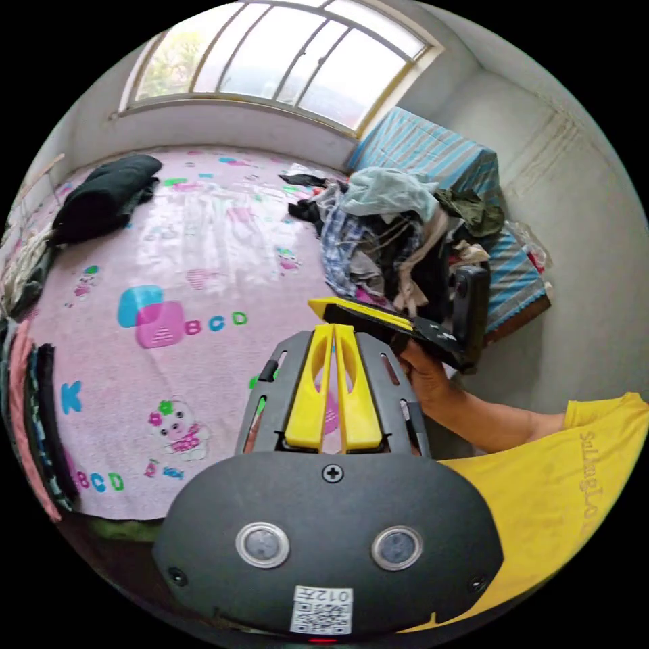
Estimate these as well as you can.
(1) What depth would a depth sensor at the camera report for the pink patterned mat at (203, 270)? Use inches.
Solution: Looks like 22.0 inches.
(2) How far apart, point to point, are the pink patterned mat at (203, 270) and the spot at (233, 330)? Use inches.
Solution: Just about 10.7 inches.
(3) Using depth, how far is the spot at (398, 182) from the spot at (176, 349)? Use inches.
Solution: It comes to 43.7 inches.
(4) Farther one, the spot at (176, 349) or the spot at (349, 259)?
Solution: I'd go with the spot at (349, 259).
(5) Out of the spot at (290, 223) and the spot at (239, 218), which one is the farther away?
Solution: Looks like the spot at (290, 223).
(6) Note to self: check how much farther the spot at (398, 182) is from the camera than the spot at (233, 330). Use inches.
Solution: By about 8.4 inches.
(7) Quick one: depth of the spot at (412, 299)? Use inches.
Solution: The spot at (412, 299) sits about 35.7 inches away.
